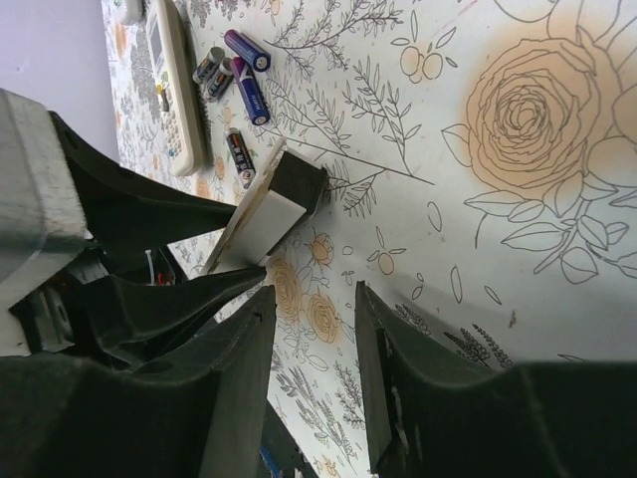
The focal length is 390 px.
The left/right gap between the gripper fingers and the remote located at x=166, y=45 measures 0.114 m to the left.
In the pointing direction, the distance still to close between the jaws and the remote located at x=166, y=45 is 0.220 m.
